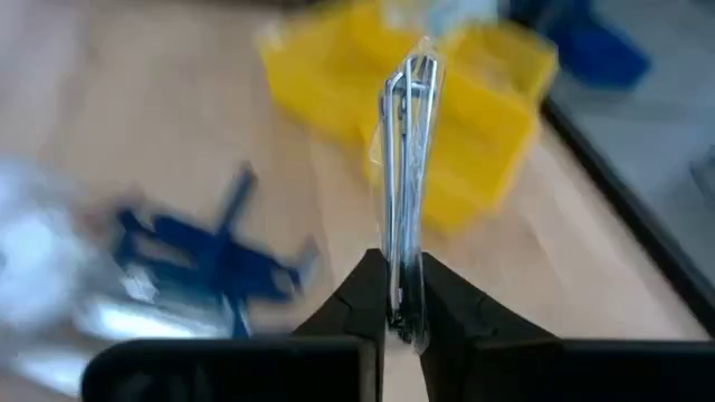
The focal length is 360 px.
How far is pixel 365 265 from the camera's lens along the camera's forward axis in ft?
0.30

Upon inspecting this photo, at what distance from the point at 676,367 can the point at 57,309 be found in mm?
232

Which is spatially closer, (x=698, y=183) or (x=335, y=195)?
(x=335, y=195)

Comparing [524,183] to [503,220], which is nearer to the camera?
[503,220]

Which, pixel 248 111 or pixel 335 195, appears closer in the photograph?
pixel 335 195

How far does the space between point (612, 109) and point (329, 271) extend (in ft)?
9.45

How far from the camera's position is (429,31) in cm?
42.2

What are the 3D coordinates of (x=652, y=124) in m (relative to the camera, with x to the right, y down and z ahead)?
(2.017, -0.534, 2.449)

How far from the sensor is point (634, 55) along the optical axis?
254.1cm

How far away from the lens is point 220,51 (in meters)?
0.38

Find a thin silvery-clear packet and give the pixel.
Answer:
(407, 168)

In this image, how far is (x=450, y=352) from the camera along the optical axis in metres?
0.07

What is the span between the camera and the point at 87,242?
0.664ft

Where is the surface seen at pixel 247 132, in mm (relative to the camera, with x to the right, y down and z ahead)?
(-98, -61, 315)

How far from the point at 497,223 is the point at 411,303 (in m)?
0.25

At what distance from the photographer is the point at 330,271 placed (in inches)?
9.90

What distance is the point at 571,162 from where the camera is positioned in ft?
1.32

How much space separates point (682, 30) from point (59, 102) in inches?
208.68
